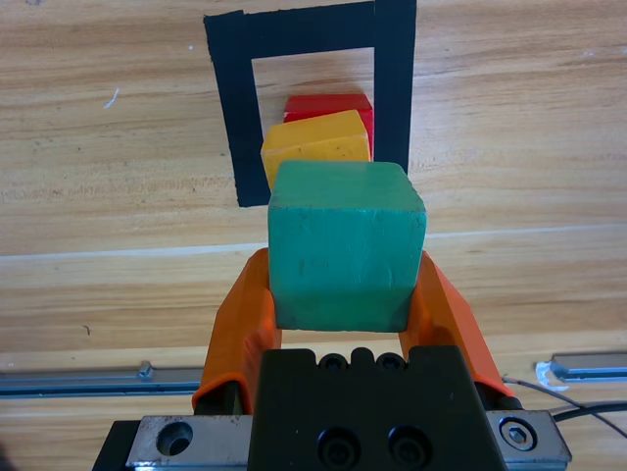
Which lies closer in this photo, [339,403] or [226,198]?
[339,403]

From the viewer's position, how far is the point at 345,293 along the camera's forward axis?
10.8 cm

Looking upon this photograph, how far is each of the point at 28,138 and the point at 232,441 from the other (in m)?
0.23

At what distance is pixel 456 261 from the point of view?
0.837 feet

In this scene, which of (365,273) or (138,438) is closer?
(138,438)

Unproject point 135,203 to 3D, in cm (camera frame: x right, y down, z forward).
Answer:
(-11.0, -2.2, 23.9)

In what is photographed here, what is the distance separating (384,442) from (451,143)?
18.8cm

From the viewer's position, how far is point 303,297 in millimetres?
109

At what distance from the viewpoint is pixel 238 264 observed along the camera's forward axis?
26.1 centimetres

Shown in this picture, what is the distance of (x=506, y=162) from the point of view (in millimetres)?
219

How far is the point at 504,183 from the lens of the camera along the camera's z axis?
0.742 ft

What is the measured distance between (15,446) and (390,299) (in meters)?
0.46

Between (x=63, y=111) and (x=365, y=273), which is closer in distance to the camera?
(x=365, y=273)

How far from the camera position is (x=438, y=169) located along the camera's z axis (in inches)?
8.77

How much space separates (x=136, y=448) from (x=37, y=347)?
30.7 centimetres

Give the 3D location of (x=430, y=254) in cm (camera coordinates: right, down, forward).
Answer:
(7.7, 1.1, 25.3)

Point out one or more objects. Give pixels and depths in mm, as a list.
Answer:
- red cube [331, 103]: 186 mm
- green cube [347, 246]: 101 mm
- yellow cube [319, 147]: 138 mm
- black tape square [226, 107]: 208 mm

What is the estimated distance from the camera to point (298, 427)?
0.06m
